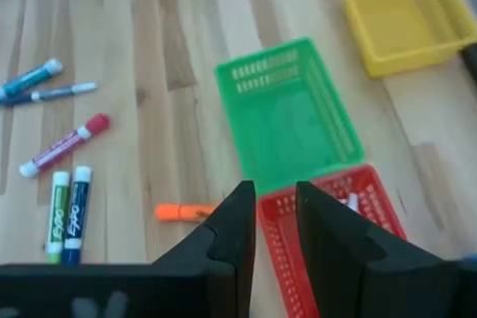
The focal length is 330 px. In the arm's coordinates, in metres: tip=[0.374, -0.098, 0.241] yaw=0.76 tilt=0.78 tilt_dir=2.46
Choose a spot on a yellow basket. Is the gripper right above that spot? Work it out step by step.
Yellow basket: at (406, 8)
Going straight down, the gripper lands at: (283, 251)
Error right in the image ~ 0.170 m
Error up in the image ~ 0.296 m
Image right, in the arm's axes = (cos(yaw), sin(yaw)) = (cos(0.76), sin(0.76)) = (0.725, 0.689)
Image up, in the arm's axes = (-sin(yaw), cos(yaw)) = (-0.689, 0.725)
Move = error right * image right + error up * image up = 0.170 * (0.725, 0.689) + 0.296 * (-0.689, 0.725) = (-0.081, 0.332) m
Goal = tip + move = (0.374, -0.098) + (-0.081, 0.332) = (0.293, 0.234) m
Distance to move = sqrt((-0.081)**2 + 0.332**2) = 0.342 m
Lined up (within 0.02 m)? 0.342 >= 0.02, so no
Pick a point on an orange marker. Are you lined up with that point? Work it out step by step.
Orange marker: at (183, 212)
Going straight down, the gripper lands at: (283, 251)
Error right in the image ~ -0.106 m
Error up in the image ~ 0.041 m
Image right, in the arm's axes = (cos(yaw), sin(yaw)) = (cos(0.76), sin(0.76)) = (0.725, 0.689)
Image up, in the arm's axes = (-sin(yaw), cos(yaw)) = (-0.689, 0.725)
Move = error right * image right + error up * image up = -0.106 * (0.725, 0.689) + 0.041 * (-0.689, 0.725) = (-0.105, -0.043) m
Goal = tip + move = (0.374, -0.098) + (-0.105, -0.043) = (0.269, -0.141) m
Distance to move = sqrt((-0.105)**2 + (-0.043)**2) = 0.113 m
Lined up (within 0.02 m)? 0.113 >= 0.02, so no
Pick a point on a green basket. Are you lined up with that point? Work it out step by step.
Green basket: at (288, 120)
Going straight down, the gripper lands at: (283, 251)
Error right in the image ~ 0.012 m
Error up in the image ~ 0.149 m
Image right, in the arm's axes = (cos(yaw), sin(yaw)) = (cos(0.76), sin(0.76)) = (0.725, 0.689)
Image up, in the arm's axes = (-sin(yaw), cos(yaw)) = (-0.689, 0.725)
Move = error right * image right + error up * image up = 0.012 * (0.725, 0.689) + 0.149 * (-0.689, 0.725) = (-0.094, 0.116) m
Goal = tip + move = (0.374, -0.098) + (-0.094, 0.116) = (0.280, 0.018) m
Distance to move = sqrt((-0.094)**2 + 0.116**2) = 0.149 m
Lined up (within 0.02 m)? 0.149 >= 0.02, so no
